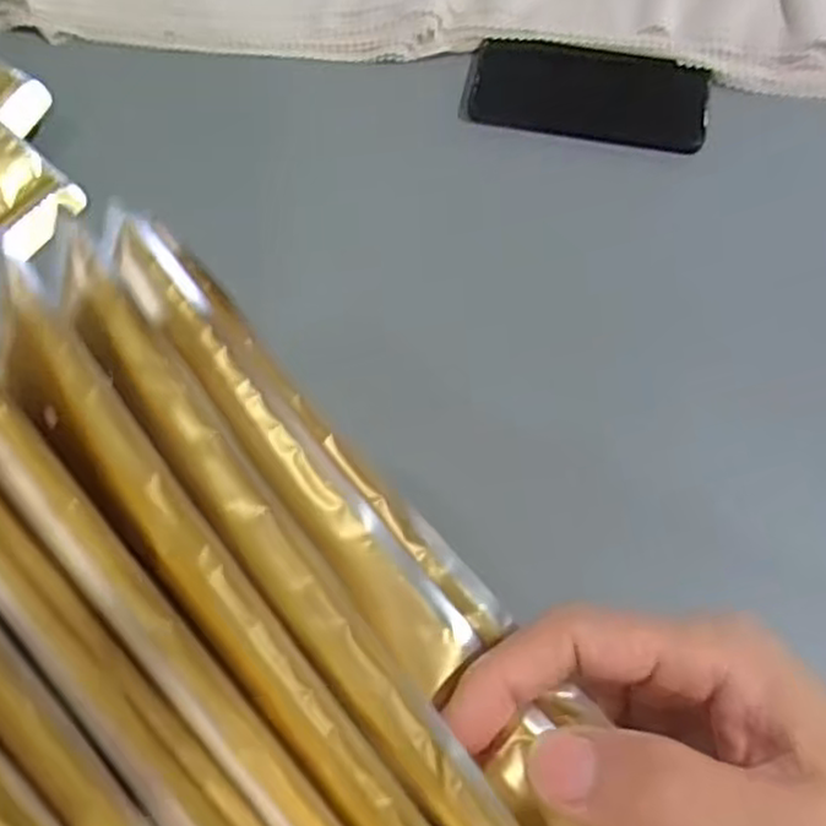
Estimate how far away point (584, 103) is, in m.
0.568
